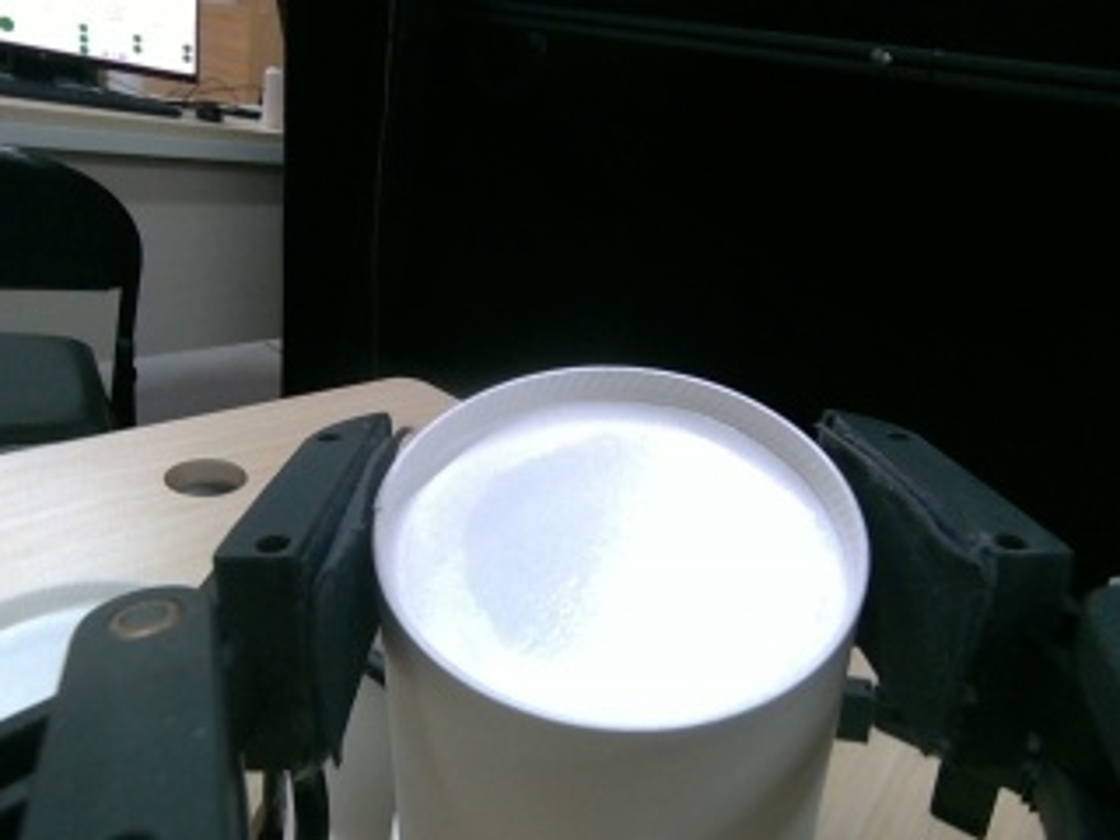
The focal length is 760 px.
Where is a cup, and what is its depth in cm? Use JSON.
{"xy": [621, 533], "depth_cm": 9.0}
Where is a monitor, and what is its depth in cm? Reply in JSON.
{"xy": [50, 40], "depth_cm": 151.4}
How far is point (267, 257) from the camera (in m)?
1.724
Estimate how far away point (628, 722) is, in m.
0.069
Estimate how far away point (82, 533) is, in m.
0.413
